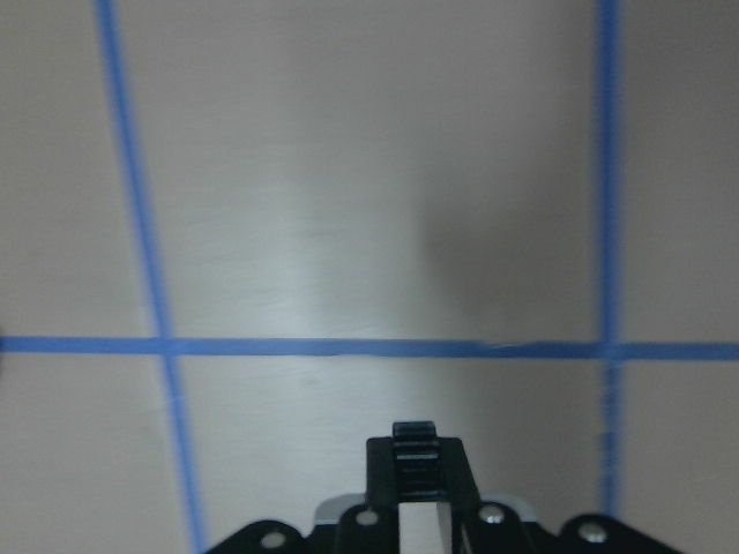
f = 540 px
measured distance the spot at 601,513 to the spot at 271,299 (inches)	8.5
direct distance the spot at 539,351–the spot at 52,30 (inches)	11.7
point-to-point distance the spot at 545,74–the spot at 377,390 (inches)	7.1
camera depth of the spot at 52,30 (inches)	10.6
distance from camera to the spot at 271,299 (inches)	11.4
farther from lens, the spot at 545,74 or the spot at 601,513	spot at 601,513
